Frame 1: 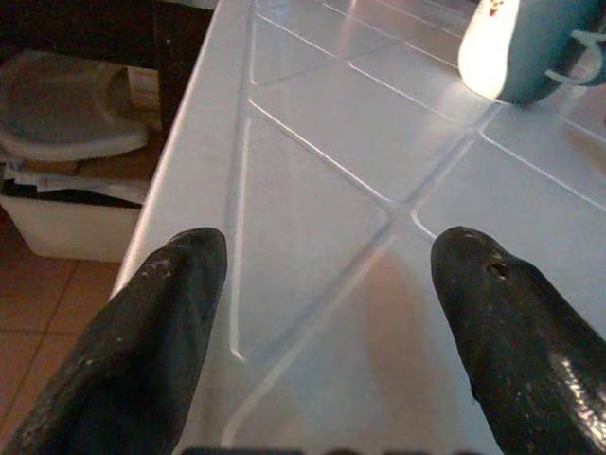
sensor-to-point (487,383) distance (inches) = 2.8
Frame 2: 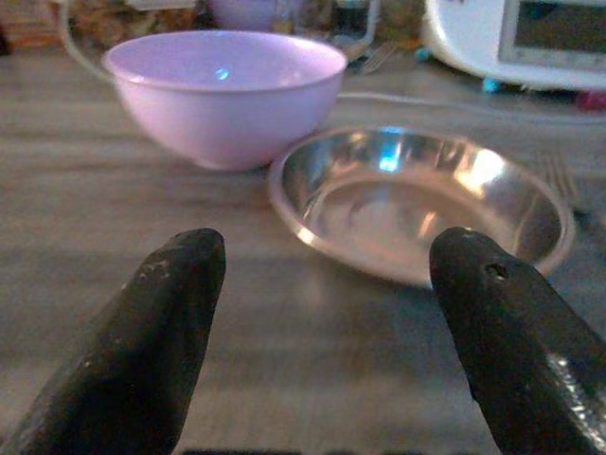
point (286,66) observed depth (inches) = 11.5
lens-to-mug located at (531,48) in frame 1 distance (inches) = 9.8
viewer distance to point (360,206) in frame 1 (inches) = 6.2
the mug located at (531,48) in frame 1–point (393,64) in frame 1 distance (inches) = 3.6
